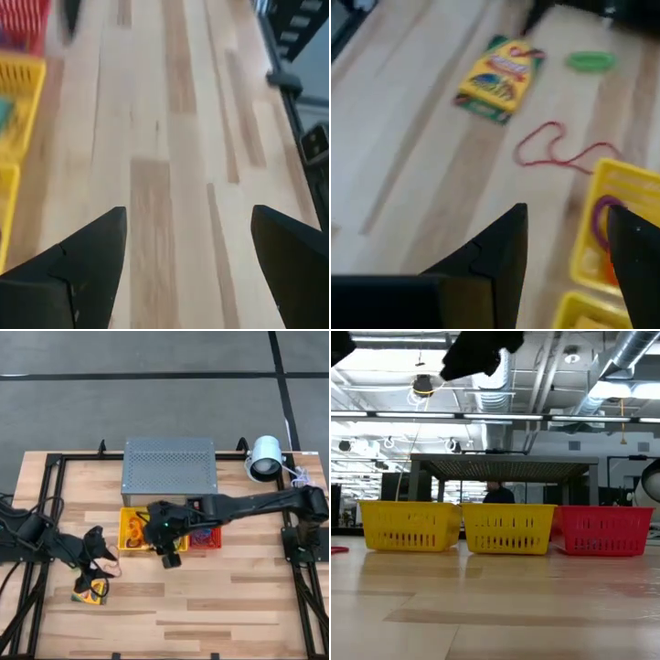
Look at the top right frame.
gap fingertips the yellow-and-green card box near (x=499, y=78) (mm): 283
